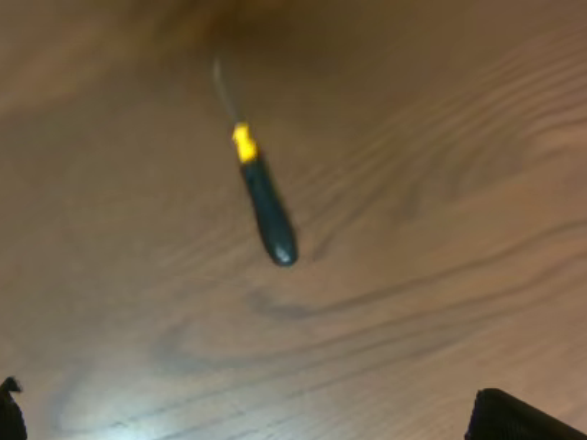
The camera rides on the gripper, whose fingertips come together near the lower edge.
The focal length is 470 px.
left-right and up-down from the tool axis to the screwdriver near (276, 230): 22 mm right / 44 mm down
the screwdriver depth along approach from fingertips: 223 mm
